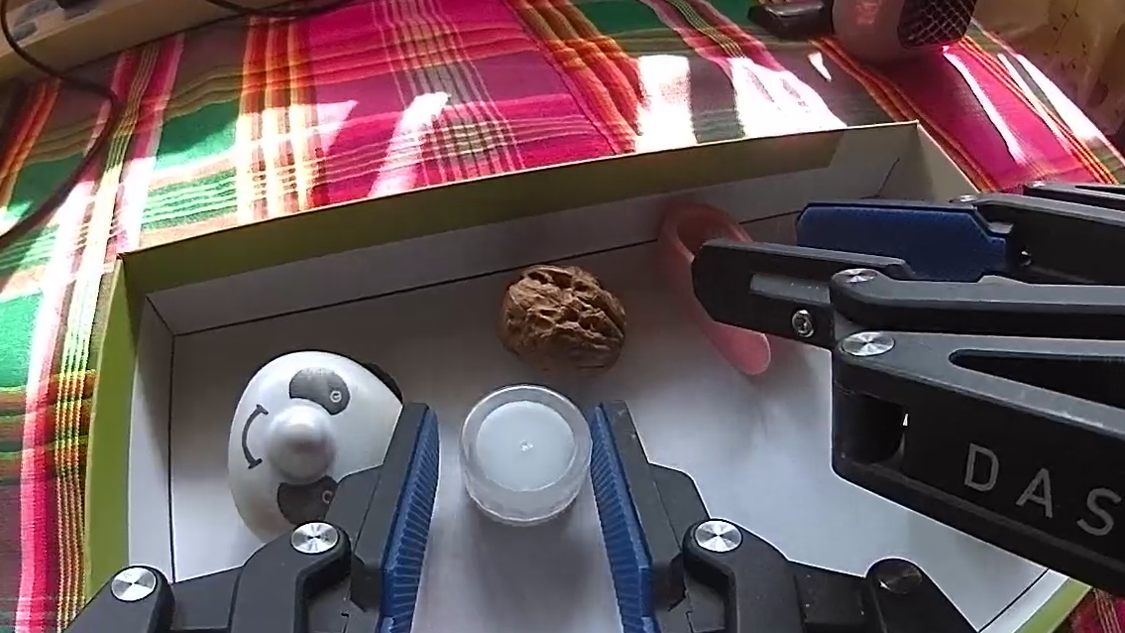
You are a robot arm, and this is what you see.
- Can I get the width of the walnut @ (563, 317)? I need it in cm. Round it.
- Approximately 3 cm
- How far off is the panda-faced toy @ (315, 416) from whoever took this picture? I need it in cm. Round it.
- Approximately 11 cm
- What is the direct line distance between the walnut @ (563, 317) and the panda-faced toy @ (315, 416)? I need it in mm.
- Approximately 56 mm
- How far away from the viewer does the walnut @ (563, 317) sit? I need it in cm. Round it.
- Approximately 13 cm
